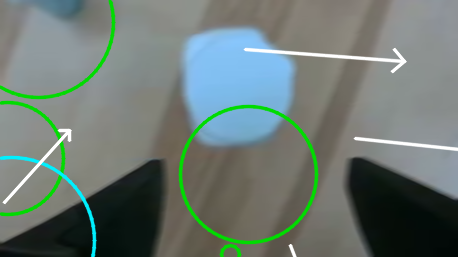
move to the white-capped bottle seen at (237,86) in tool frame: Left 0.005 m, up 0.021 m and forward 0.026 m
